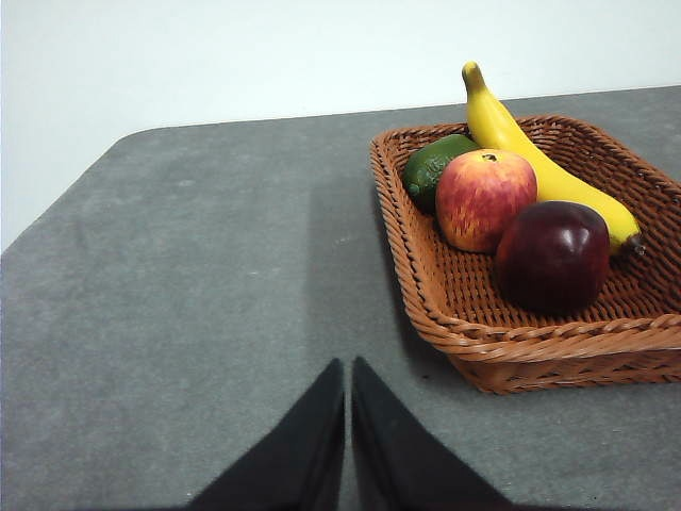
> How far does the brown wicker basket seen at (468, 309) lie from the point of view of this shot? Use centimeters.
30.3 centimeters
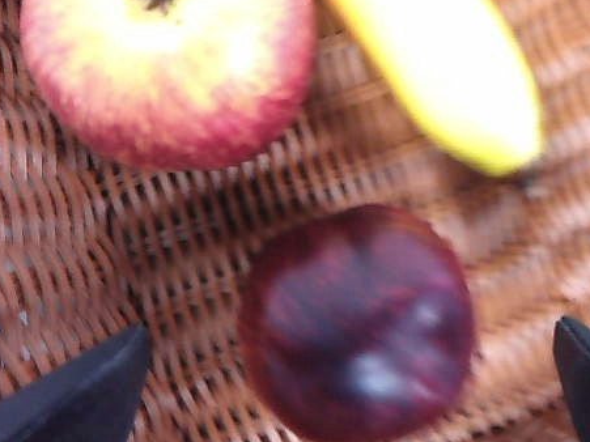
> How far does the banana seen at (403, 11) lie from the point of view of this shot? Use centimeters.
15.4 centimeters
